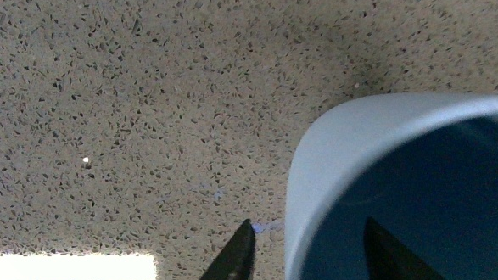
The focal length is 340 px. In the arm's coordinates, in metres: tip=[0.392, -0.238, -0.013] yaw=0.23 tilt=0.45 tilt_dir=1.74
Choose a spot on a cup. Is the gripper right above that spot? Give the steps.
Cup: at (393, 144)
Going straight down, the gripper lands at: (300, 229)
Gap right in the picture ~ 0.014 m
Gap up in the picture ~ 0.028 m
Picture right, in the arm's axes = (cos(yaw), sin(yaw)) = (cos(0.23), sin(0.23)) = (0.974, 0.228)
Picture up, in the arm's axes = (-sin(yaw), cos(yaw)) = (-0.228, 0.974)
Move = gap right * picture right + gap up * picture up = 0.014 * (0.974, 0.228) + 0.028 * (-0.228, 0.974) = (0.007, 0.030) m
Goal = tip + move = (0.392, -0.238) + (0.007, 0.030) = (0.399, -0.208) m
Length of the move = sqrt(0.007**2 + 0.030**2) = 0.031 m
Lined up (within 0.02 m)? 0.031 >= 0.02, so no
